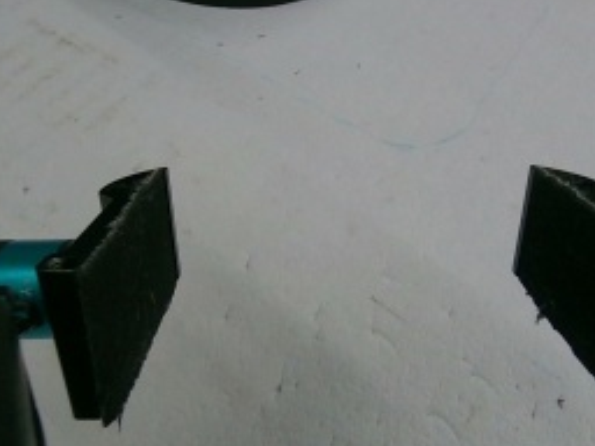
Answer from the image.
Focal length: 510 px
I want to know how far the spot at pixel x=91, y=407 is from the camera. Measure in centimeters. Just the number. 7.7
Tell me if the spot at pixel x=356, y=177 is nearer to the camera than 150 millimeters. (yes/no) No.
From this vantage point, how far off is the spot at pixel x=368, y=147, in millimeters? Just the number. 202
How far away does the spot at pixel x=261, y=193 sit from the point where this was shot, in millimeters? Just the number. 184
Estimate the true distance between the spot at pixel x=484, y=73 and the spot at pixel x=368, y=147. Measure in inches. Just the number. 3.2
